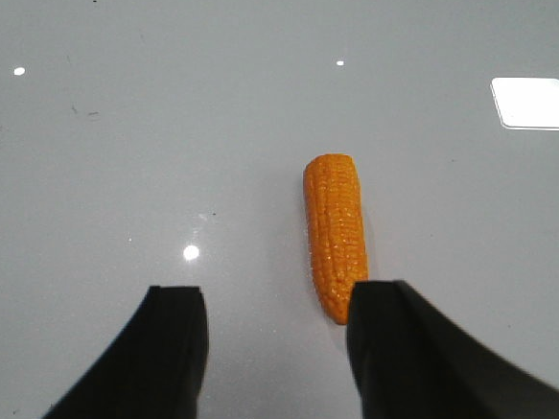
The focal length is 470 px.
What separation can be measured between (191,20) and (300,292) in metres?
0.378

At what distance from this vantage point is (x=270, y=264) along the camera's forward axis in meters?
0.364

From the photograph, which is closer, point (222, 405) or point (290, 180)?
point (222, 405)

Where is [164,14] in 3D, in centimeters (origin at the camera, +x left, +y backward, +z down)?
(14.1, -56.9, -23.8)

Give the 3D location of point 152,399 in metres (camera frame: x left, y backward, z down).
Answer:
(0.021, -0.078, 0.031)

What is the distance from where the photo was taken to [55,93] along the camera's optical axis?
487 mm

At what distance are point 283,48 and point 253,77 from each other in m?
0.058

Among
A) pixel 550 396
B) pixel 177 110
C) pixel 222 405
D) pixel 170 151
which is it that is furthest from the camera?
pixel 177 110

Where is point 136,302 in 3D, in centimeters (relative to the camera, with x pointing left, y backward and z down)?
(10.5, -34.8, 6.8)

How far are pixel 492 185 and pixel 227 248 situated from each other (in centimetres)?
22.6

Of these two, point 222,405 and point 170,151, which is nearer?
point 222,405

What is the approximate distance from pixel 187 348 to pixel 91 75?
1.590 ft

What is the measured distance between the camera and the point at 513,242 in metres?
0.370

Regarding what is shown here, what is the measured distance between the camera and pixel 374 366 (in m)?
0.091

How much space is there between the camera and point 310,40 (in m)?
0.530

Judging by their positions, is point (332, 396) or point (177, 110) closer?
point (332, 396)

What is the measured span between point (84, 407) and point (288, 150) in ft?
1.209

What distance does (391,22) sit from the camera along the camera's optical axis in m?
0.545

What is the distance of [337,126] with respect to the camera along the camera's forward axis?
449 mm

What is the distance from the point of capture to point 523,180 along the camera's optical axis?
40.4 centimetres

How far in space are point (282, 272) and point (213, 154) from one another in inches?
5.40

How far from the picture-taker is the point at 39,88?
0.492 metres

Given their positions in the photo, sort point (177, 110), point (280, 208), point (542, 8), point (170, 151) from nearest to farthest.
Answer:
point (280, 208) < point (170, 151) < point (177, 110) < point (542, 8)
